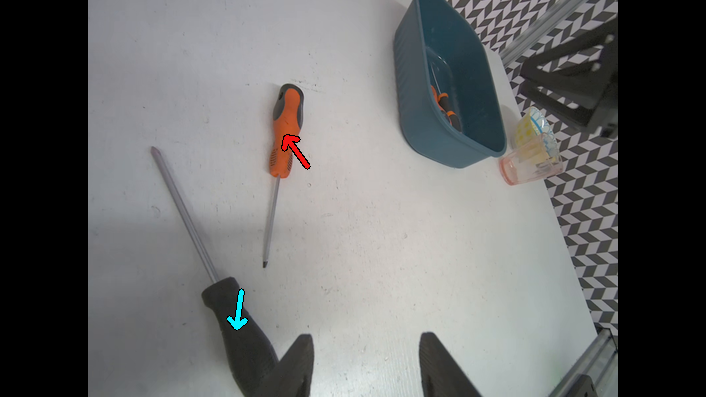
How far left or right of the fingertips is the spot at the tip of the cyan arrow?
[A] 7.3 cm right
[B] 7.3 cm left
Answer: B
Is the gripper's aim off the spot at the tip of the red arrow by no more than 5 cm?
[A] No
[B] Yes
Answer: A
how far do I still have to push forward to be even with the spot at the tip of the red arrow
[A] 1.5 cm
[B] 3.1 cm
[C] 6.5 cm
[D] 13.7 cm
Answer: D
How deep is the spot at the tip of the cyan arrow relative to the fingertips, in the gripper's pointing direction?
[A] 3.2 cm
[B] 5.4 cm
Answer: A
